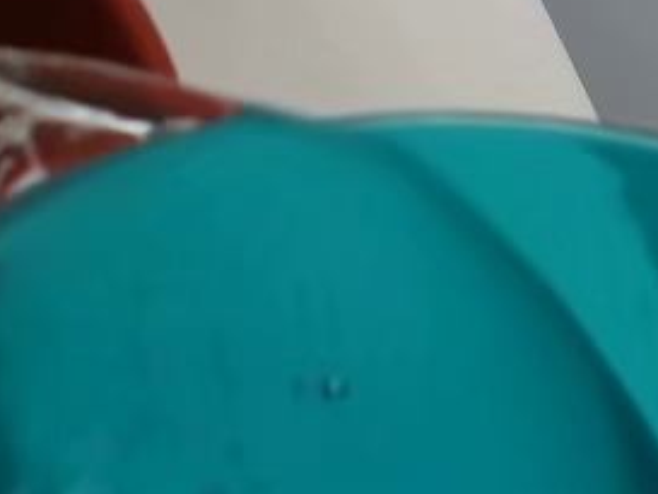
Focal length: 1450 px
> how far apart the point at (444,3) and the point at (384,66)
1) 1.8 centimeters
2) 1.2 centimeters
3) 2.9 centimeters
3) 2.9 centimeters
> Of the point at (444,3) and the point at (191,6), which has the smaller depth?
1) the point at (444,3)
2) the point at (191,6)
2) the point at (191,6)
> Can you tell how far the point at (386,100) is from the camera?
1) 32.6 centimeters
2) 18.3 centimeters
1) 32.6 centimeters
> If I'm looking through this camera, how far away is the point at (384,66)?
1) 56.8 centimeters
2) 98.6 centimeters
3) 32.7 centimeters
3) 32.7 centimeters
